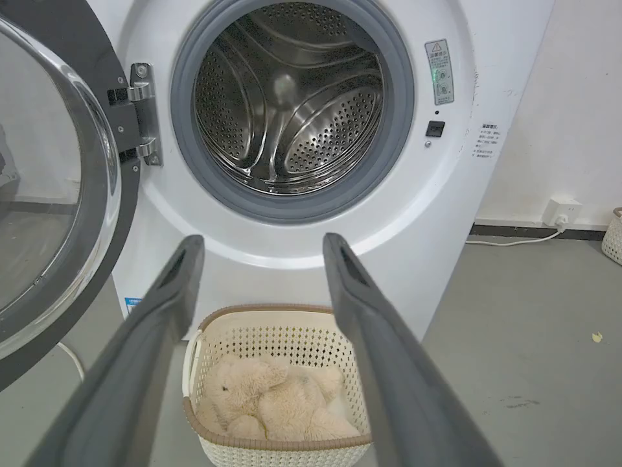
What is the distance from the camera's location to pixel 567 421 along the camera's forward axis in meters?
0.638

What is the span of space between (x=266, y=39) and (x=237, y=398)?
684 millimetres

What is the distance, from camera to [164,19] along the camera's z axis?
36.5 cm

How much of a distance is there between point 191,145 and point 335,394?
49.4 cm

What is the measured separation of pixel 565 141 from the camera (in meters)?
1.067

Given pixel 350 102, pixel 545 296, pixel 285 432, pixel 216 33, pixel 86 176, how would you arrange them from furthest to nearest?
pixel 545 296 → pixel 350 102 → pixel 285 432 → pixel 216 33 → pixel 86 176

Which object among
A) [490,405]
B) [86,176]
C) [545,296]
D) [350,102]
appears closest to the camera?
[86,176]

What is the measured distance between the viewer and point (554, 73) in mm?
947

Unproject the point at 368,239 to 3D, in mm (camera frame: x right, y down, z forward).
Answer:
(95, 10, 548)

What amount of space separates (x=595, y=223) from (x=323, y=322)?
121.8 centimetres

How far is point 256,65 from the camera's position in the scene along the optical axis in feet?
2.299

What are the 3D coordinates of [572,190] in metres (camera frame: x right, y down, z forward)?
(0.897, -0.149, 1.163)

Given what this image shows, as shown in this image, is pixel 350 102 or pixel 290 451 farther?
pixel 350 102

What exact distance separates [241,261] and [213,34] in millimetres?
339

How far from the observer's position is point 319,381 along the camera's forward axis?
57.1 centimetres

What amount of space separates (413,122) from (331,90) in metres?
0.343

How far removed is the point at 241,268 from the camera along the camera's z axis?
1.792 ft

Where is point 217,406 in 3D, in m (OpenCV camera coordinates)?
(-0.141, 0.261, 0.467)

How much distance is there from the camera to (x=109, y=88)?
33.4 centimetres

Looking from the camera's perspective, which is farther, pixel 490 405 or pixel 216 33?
pixel 490 405

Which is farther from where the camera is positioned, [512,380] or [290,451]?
[512,380]

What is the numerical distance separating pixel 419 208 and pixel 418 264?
0.352 ft

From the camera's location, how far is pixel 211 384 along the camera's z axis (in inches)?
19.21
